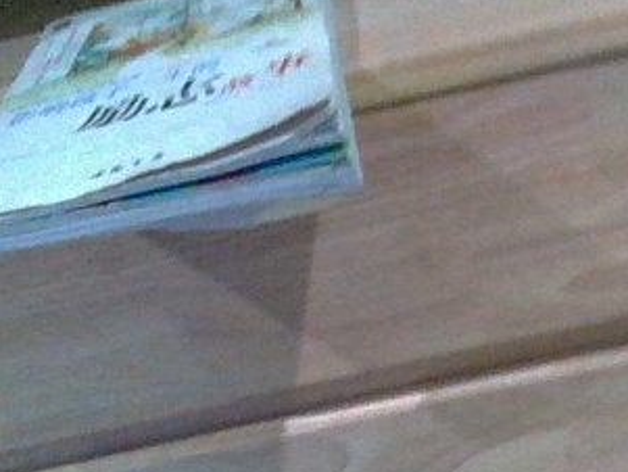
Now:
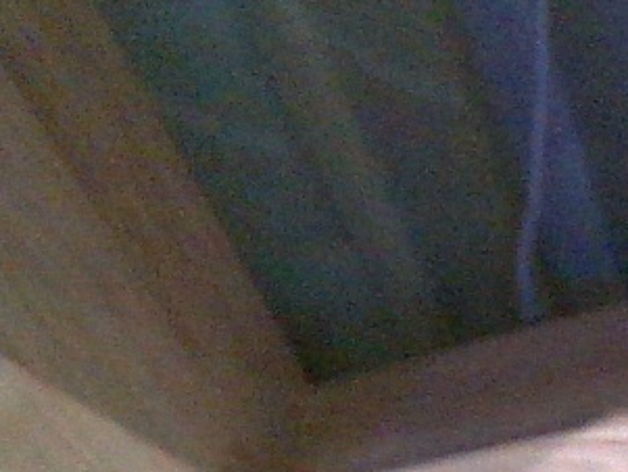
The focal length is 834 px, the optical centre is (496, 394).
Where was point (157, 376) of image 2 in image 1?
out of view
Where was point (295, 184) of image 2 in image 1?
out of view
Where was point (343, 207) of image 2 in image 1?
out of view
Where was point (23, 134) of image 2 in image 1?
out of view
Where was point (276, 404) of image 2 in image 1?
out of view
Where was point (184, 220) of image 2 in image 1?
out of view
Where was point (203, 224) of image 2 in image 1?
out of view
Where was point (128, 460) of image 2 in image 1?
out of view
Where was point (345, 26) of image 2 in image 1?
out of view
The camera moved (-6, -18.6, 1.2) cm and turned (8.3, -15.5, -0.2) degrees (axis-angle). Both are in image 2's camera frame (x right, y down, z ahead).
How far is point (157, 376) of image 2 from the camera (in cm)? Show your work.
Same point in image 1: out of view, so can't triangulate
Depth by eye ≈ 47.8 cm
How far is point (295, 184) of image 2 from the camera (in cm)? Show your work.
Same point in image 1: out of view, so can't triangulate
Depth by eye ≈ 66.8 cm
